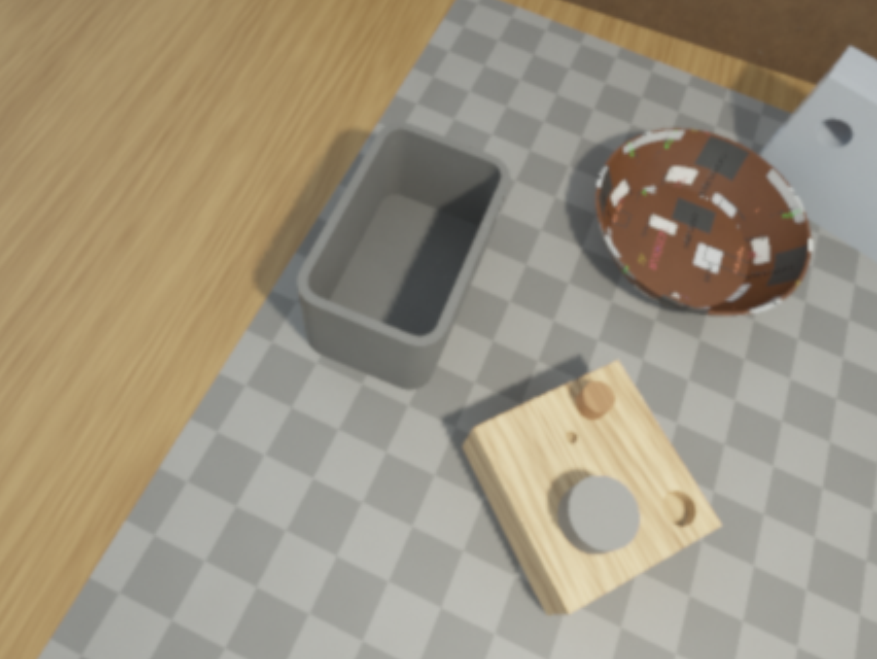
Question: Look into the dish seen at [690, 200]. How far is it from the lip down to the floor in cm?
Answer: 3.5

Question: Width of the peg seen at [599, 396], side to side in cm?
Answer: 1.6

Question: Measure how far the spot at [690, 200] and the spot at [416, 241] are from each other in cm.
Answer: 19.1

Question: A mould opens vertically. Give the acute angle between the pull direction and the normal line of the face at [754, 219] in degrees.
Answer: 58

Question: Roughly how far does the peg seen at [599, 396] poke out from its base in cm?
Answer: 1.4

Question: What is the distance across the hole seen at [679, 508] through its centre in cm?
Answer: 1.7

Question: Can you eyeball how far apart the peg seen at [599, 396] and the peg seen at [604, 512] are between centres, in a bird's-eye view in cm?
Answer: 5.6

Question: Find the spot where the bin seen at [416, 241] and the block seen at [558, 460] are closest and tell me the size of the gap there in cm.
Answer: 4.0

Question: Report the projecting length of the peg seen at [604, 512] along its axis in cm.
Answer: 1.9

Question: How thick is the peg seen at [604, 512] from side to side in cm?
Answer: 3.3

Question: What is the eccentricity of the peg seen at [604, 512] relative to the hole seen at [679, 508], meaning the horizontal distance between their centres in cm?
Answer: 4.4

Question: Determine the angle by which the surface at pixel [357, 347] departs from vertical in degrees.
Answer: 0

